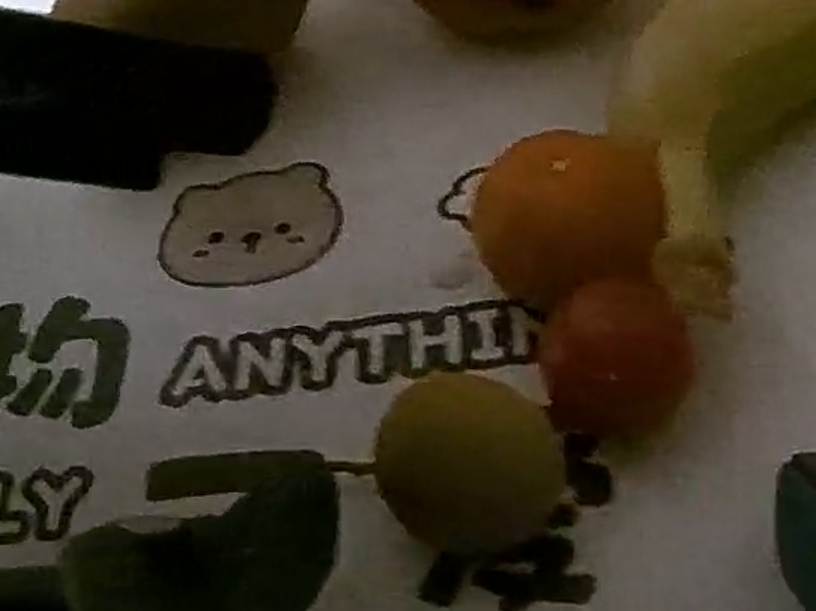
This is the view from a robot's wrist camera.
Query: A curtain drawn across the picture starting from the right side would cover which first, the small red tomato @ (612, 341) or the banana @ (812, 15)?
Result: the banana
Query: To put the banana on the opposite side of the small red tomato @ (612, 341) in the camera's view, should it be moved right or left?
Result: left
